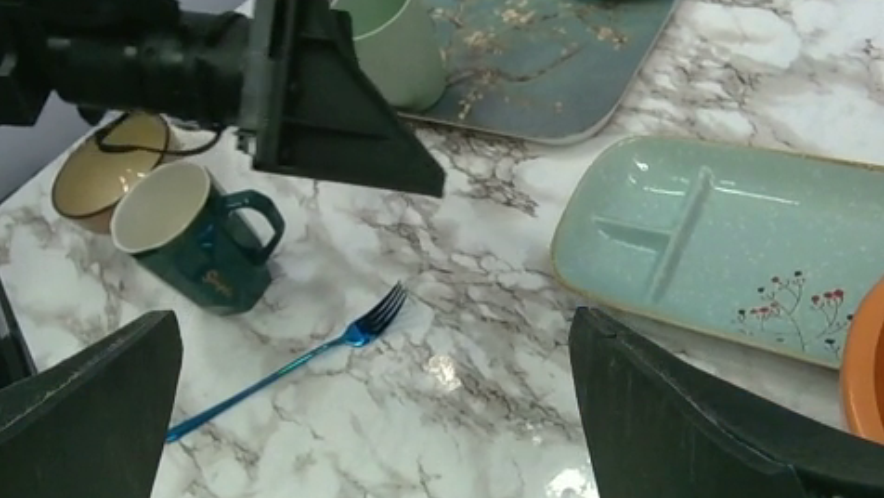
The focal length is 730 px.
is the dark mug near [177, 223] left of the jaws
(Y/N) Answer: Y
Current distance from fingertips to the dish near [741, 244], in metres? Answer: About 0.375m
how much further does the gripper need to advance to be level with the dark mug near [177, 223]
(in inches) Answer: About 10.0in
